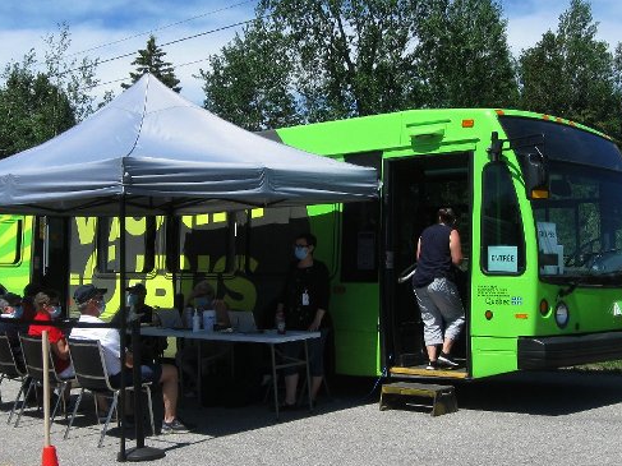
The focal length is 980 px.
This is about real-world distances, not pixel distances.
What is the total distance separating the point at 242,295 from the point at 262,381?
105 cm

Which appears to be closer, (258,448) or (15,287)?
(258,448)

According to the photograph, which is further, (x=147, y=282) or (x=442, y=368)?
(x=147, y=282)

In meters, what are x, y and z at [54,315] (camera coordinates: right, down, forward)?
(-2.65, 0.86, 10.00)

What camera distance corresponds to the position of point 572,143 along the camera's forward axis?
33.1 feet

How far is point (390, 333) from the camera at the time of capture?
10.2 meters

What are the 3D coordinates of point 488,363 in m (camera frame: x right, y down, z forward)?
(1.67, 1.23, 9.28)

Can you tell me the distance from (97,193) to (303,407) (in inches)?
140

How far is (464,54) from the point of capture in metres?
34.7

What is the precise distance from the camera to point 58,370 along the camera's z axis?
9.13 m

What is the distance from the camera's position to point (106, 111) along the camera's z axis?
9.39 m

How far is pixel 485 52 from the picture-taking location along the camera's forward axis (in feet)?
120

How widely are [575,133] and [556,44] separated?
162 feet

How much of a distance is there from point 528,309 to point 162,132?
3.69 m

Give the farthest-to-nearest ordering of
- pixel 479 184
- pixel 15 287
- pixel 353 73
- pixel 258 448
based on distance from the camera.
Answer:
pixel 353 73
pixel 15 287
pixel 479 184
pixel 258 448

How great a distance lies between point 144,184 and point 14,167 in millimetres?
1705

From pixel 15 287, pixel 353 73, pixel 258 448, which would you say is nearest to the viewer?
pixel 258 448

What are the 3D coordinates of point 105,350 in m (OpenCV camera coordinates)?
(-1.74, 1.00, 8.22)

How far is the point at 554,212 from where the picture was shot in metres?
9.53

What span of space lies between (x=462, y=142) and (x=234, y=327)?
299 centimetres

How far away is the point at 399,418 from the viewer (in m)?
9.41

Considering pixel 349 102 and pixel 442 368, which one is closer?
pixel 442 368

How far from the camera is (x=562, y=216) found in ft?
31.6
